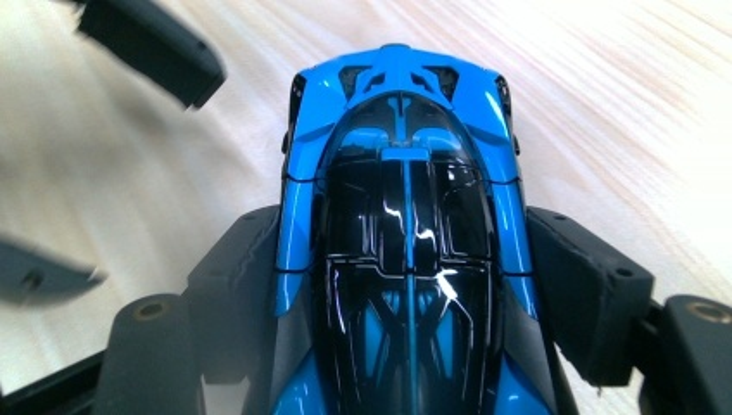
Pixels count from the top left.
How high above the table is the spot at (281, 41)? around 0 mm
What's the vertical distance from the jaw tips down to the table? around 18 mm
